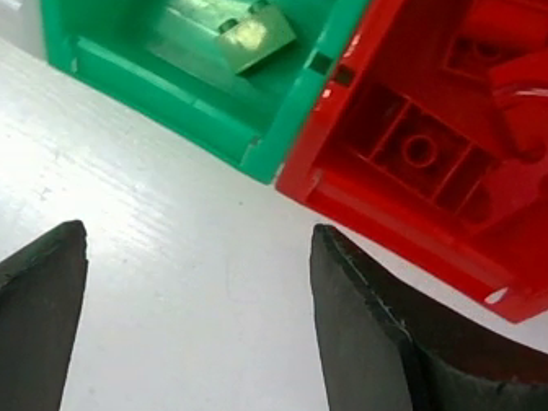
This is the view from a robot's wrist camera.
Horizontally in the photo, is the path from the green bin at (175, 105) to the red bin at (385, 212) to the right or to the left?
Right.
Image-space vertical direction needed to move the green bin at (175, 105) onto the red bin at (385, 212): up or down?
Down.
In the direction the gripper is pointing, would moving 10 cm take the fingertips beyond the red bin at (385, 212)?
Yes.
